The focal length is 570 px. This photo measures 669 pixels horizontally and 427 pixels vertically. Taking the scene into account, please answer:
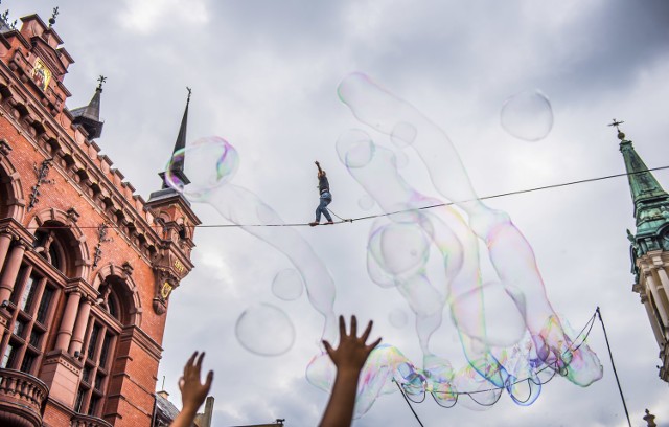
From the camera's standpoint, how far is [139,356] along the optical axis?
1988 centimetres

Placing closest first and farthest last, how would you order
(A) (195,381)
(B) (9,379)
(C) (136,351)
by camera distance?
(A) (195,381) → (B) (9,379) → (C) (136,351)

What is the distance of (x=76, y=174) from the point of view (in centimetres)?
1880

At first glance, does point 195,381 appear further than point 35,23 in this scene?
No

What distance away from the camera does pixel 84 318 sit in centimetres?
1778

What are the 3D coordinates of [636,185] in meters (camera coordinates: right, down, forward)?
(26.91, -2.47, 50.56)

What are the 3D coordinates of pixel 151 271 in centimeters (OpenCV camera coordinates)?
(-709, 224, 2189)

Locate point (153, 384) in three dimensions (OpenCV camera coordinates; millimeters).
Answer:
(-6506, 6131, 20328)

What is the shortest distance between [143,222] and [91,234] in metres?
2.82

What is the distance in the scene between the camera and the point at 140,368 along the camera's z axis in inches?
779

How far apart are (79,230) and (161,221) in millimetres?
5001

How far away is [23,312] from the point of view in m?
16.0

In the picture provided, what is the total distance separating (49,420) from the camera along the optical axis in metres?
15.4

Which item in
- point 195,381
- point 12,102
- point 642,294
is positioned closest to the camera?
point 195,381

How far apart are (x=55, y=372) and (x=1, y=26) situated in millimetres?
12896

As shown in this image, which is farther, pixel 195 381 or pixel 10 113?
pixel 10 113

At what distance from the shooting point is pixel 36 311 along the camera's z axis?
1661 centimetres

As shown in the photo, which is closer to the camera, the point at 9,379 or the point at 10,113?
the point at 9,379

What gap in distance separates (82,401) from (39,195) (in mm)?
6460

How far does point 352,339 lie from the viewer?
134 inches

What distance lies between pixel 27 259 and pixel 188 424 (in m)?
14.9

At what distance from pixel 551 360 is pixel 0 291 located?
14.0 m

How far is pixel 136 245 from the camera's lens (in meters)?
21.3
